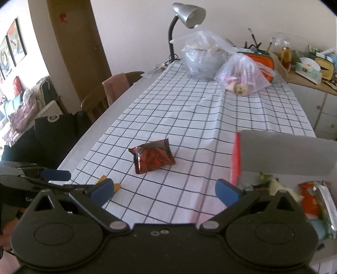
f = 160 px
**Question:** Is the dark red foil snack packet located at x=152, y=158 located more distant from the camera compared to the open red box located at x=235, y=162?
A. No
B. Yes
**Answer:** B

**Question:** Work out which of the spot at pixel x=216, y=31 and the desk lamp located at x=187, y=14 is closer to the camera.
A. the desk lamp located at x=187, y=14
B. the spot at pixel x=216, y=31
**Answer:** A

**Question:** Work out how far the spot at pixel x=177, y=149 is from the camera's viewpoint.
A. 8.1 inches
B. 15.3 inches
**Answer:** B

